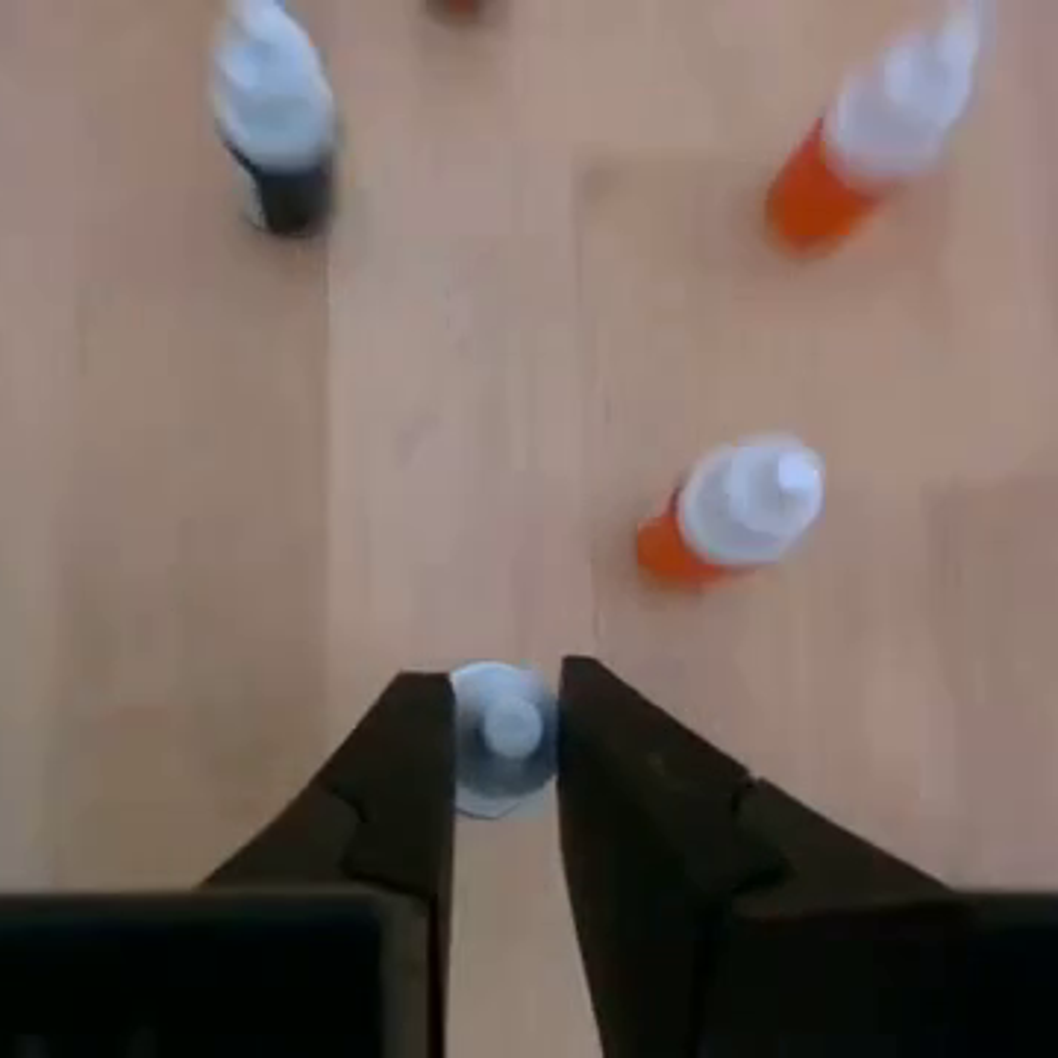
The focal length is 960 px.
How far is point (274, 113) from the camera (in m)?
0.15
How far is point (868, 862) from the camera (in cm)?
6.2
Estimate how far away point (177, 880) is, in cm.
15.8
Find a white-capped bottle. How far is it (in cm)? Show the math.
Pixel: (274, 107)
Edge pixels: (222, 129), (333, 101)
Size in the image = √((333 − 222)² + (129 − 101)²) = 114 px
True size ≈ 1.8 cm
Distance from the camera = focal length × true size ÷ size in the image = 960 × 1.8 ÷ 114 = 15.2 cm
